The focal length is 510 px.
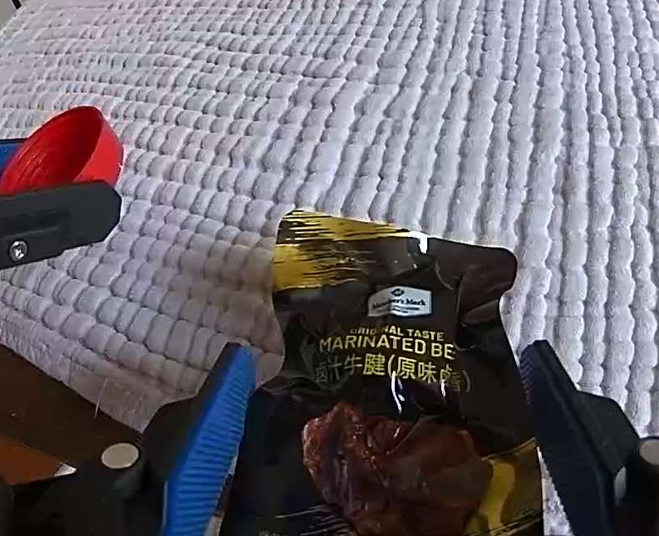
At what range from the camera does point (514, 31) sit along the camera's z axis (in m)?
0.215

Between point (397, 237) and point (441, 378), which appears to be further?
point (397, 237)

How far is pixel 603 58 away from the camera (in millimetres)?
197

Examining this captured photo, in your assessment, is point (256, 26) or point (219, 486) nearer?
point (219, 486)

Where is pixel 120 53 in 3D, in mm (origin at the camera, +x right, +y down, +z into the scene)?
(-123, -119, 258)

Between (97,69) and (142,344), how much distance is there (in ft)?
0.593

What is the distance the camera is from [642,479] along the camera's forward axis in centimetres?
6.6

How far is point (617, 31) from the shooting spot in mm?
207

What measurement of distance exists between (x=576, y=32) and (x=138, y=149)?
8.40 inches

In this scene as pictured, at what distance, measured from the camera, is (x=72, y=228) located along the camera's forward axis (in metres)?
0.126

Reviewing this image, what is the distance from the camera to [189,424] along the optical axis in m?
0.089

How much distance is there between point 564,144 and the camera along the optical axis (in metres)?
0.176

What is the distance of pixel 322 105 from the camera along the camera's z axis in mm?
207

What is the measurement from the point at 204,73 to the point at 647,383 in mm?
227

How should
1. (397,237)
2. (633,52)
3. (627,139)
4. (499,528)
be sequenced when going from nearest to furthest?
(499,528), (397,237), (627,139), (633,52)

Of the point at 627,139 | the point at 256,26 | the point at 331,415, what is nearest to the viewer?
the point at 331,415

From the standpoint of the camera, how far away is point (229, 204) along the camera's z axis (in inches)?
7.34

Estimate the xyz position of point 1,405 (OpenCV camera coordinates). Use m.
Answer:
(-0.128, 0.055, 0.164)

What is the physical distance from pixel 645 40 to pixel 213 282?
0.228 metres

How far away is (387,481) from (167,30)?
0.877 ft

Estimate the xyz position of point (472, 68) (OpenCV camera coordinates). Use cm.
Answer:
(6.1, -8.7, 20.4)

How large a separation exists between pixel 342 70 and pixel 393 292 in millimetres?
129

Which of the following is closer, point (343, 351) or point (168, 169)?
point (343, 351)
